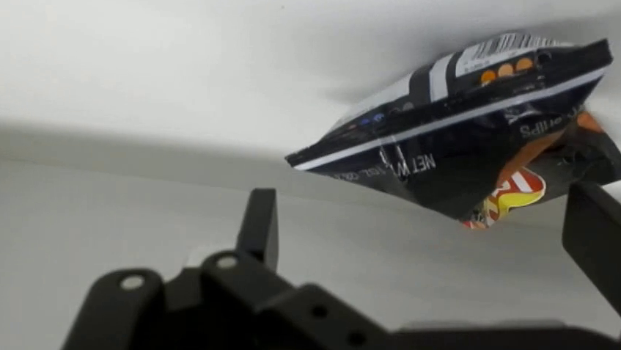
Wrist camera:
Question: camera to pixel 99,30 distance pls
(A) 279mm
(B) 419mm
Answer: A

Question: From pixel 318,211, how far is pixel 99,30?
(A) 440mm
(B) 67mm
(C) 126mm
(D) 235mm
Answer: D

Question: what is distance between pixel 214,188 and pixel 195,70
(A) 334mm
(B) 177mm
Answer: B

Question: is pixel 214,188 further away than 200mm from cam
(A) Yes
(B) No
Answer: A

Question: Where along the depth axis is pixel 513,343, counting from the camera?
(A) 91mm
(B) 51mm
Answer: A

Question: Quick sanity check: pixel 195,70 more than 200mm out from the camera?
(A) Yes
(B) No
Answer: A

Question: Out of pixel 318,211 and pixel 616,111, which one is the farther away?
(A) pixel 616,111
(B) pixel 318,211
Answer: B

